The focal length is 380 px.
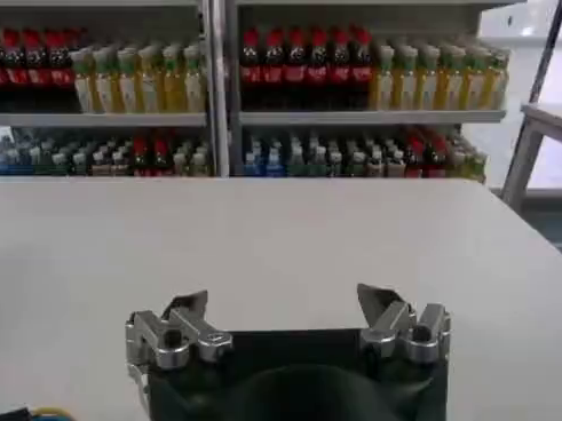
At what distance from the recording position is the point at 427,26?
1457mm

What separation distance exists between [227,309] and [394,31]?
1436mm

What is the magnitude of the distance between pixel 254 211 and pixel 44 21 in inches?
56.45

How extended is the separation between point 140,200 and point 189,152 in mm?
882

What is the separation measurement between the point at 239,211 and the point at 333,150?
915 mm

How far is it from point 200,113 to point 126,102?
25.3 cm

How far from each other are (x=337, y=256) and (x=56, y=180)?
0.471 meters

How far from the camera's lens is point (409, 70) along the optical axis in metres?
1.215

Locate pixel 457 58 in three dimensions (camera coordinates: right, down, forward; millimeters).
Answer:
(555, -476, 1202)

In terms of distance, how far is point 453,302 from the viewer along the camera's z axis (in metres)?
0.355

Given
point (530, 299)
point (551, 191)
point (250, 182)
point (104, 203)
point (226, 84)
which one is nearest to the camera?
point (530, 299)

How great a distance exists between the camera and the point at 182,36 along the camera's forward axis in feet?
4.699

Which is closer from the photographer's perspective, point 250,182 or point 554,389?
point 554,389

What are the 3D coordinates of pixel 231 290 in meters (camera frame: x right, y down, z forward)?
(-0.048, 0.078, 0.368)

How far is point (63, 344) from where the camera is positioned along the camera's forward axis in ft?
0.996

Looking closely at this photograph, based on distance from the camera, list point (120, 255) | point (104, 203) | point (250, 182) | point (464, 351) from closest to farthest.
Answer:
point (464, 351), point (120, 255), point (104, 203), point (250, 182)

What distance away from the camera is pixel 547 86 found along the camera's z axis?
1.841m

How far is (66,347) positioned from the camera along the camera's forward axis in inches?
11.86

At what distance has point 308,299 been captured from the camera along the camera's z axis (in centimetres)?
35.8

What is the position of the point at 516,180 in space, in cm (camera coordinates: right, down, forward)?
(73.5, -9.4, 118.4)

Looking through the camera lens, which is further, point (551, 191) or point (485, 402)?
point (551, 191)

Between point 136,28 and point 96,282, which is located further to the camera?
point 136,28

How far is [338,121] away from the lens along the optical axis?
1.260 metres
